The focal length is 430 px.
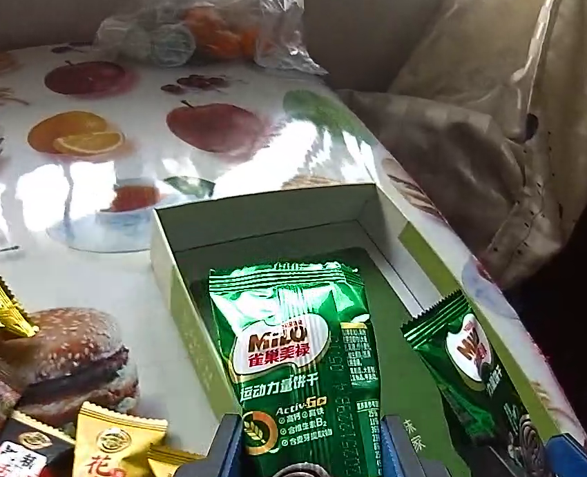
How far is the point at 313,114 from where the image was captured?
0.40 meters

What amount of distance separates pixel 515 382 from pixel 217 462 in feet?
0.58

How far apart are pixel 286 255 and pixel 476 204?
1.424 ft

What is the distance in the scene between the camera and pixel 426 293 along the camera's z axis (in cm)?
25.2

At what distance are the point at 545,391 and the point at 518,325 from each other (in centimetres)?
5.5

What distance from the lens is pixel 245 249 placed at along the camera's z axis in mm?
247

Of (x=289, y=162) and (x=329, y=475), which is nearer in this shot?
(x=329, y=475)

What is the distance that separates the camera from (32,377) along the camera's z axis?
0.529 ft

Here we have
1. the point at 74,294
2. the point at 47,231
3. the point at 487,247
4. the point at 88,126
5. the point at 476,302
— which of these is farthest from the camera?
the point at 487,247

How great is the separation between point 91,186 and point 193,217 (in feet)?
0.30

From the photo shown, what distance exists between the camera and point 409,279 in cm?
26.3

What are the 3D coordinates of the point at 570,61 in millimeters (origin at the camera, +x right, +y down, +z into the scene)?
(387, -278, 482)

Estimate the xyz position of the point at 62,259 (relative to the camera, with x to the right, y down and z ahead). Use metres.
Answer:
(-0.128, 0.007, 0.212)

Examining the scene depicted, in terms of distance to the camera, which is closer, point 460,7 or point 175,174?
point 175,174

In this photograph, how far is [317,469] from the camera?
0.10m

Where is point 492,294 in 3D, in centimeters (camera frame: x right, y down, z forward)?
(14.7, 3.7, 28.8)

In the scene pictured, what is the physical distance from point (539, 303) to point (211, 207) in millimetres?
806

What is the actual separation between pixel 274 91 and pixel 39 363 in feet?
1.12

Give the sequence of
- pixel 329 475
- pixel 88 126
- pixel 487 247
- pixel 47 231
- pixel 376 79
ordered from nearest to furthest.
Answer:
1. pixel 329 475
2. pixel 47 231
3. pixel 88 126
4. pixel 487 247
5. pixel 376 79

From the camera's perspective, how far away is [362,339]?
4.90 inches

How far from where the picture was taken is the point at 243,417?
0.356 ft

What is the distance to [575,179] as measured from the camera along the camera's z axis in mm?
535

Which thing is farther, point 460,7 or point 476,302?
point 460,7
